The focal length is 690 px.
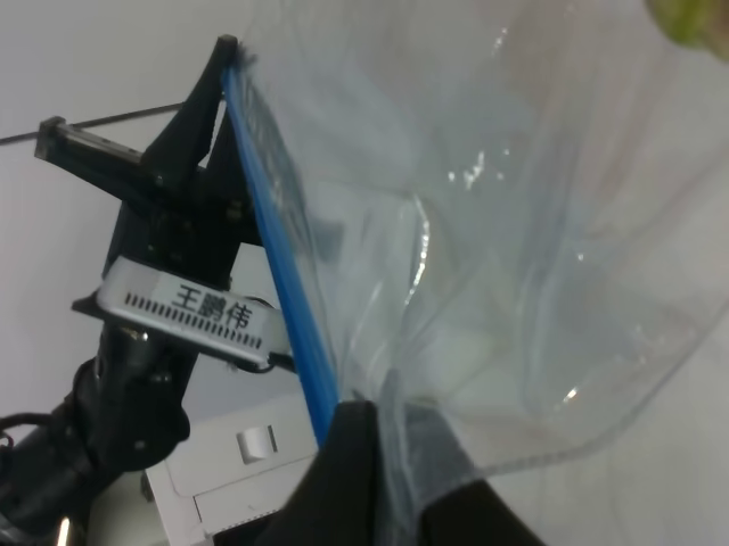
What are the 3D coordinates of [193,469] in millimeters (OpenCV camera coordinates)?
(-342, 385, 1374)

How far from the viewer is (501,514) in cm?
8.5

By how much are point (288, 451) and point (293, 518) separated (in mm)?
1378

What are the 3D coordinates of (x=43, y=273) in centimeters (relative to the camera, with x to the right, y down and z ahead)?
(-34.8, 0.0, 75.4)

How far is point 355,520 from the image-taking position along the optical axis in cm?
8.1

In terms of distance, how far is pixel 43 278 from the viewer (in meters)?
0.757

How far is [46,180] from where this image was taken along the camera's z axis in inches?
28.27

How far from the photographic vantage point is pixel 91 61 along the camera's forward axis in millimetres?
666

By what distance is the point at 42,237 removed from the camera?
29.09 inches

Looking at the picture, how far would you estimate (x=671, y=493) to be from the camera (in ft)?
1.033

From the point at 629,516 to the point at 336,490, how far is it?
29.6 cm

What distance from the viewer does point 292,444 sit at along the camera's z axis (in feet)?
4.615

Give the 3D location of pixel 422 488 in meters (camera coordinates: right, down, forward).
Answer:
(0.007, 0.028, 0.091)

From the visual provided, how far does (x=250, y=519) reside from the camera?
1.449 meters
